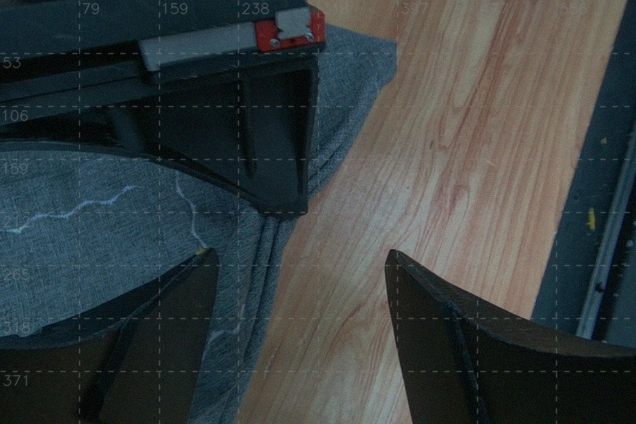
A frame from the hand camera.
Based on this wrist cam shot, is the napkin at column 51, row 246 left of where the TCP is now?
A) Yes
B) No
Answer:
A
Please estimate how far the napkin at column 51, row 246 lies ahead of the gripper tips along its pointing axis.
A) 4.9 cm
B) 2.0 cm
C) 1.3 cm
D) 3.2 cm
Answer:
D
